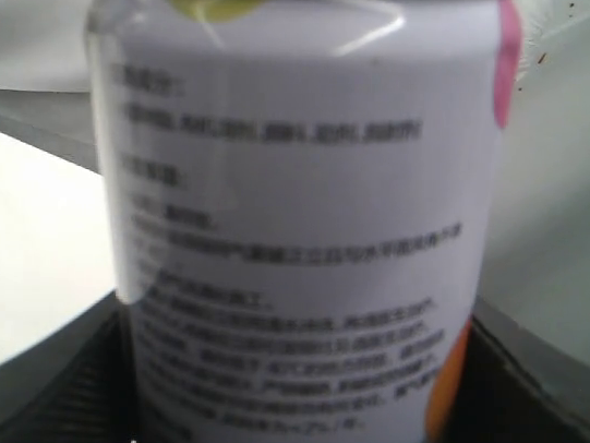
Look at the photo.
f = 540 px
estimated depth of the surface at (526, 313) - 41.4 in
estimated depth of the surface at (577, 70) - 31.7 in
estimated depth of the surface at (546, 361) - 3.3 in
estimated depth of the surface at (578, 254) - 38.1 in
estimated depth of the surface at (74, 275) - 21.2 in
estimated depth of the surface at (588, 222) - 36.7 in
